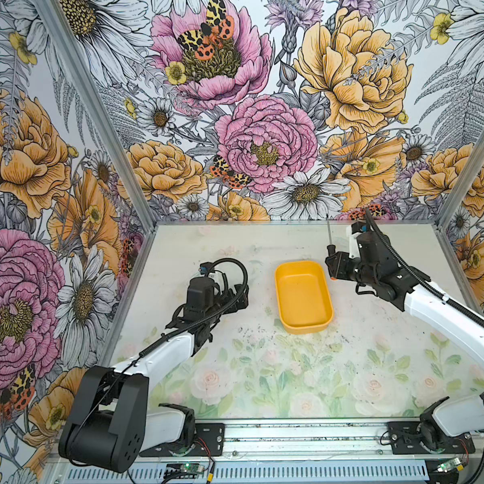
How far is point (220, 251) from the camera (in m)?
1.15
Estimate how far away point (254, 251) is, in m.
1.15
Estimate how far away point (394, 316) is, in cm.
97.5
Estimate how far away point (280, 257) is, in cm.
112.9
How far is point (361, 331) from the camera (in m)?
0.94
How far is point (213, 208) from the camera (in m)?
1.23
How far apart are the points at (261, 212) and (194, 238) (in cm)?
28.3
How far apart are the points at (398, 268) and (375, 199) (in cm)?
60.6
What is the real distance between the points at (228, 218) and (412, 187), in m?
0.73
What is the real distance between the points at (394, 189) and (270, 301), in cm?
63.0
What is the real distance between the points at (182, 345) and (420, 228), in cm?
103.6
